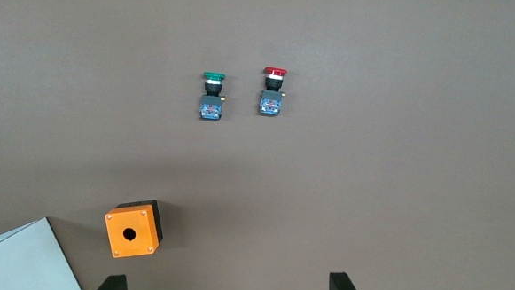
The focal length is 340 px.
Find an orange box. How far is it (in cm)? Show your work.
Position in the image: (134, 222)
Endpoints: (108, 233), (160, 225)
Size in the image = √((160 − 108)² + (233 − 225)²) = 53 px
Physical size ≈ 8.6 cm
Depth = focal length × physical size ÷ size in the image = 340 × 8.6 ÷ 53 = 55.2 cm
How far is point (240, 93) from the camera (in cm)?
60.1
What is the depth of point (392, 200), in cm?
62.8
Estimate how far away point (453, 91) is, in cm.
59.7
